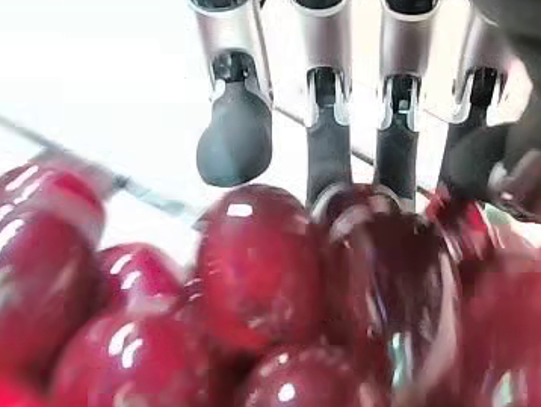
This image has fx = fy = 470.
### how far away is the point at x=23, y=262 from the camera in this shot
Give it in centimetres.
9.2

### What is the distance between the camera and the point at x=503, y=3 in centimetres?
5.2

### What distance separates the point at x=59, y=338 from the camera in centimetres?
9.3

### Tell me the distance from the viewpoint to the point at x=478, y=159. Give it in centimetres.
8.9

